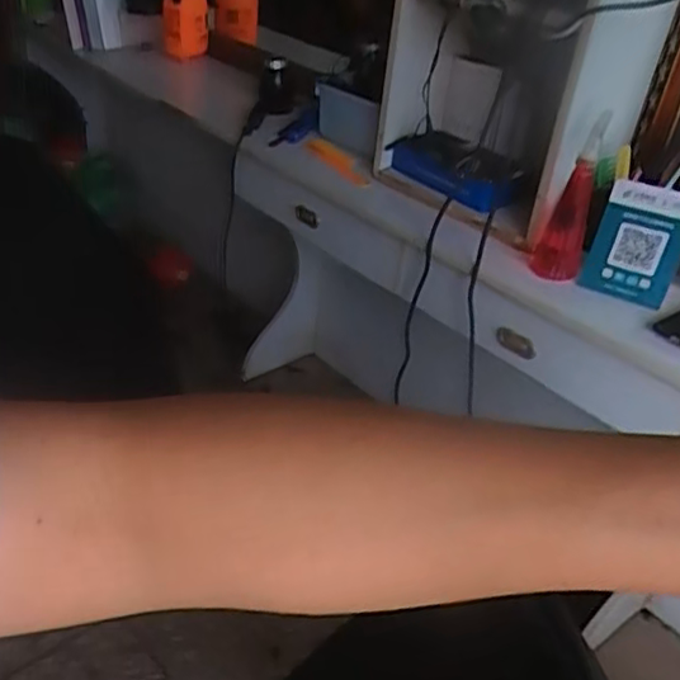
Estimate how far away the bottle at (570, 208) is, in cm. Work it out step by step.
Edges: (611, 111), (537, 276)
Physical span ≈ 27.8 cm
Apparent span = √((611 − 537)² + (276 − 111)²) = 181 px
Focal length ≈ 730 px
Distance from the camera = focal length × physical span ÷ apparent span = 730 × 27.8 ÷ 181 = 112.1 cm
